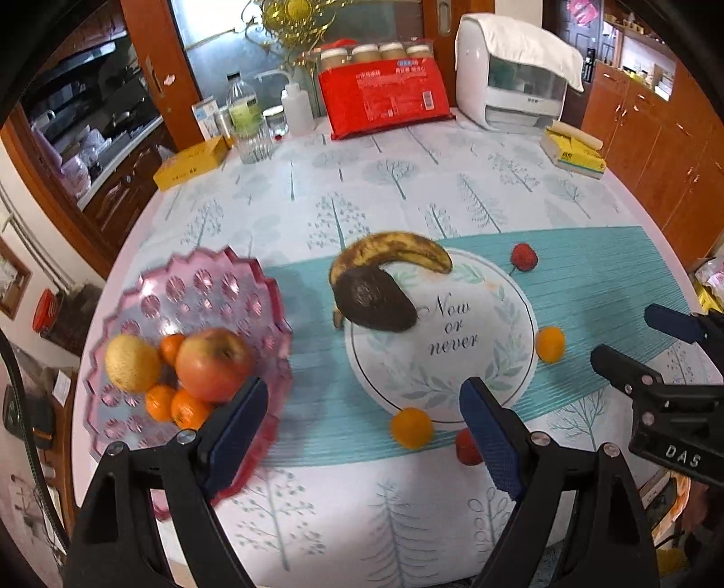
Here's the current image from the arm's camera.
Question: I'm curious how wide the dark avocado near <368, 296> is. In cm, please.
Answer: 7.1 cm

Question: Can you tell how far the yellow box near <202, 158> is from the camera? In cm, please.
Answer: 49.1 cm

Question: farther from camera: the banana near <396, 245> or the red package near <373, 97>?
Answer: the red package

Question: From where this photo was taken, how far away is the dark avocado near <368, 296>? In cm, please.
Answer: 24.2 cm

